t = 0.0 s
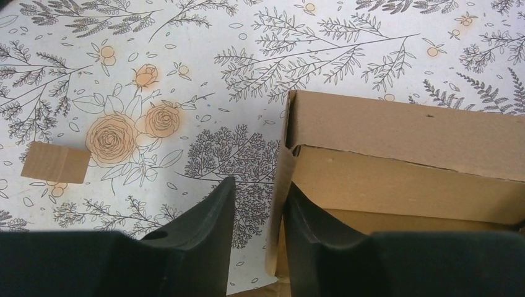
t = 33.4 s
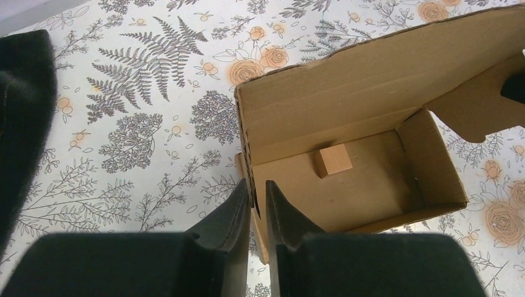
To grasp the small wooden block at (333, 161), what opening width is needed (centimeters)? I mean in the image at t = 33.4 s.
The width of the small wooden block at (333, 161) is 3.3 cm.
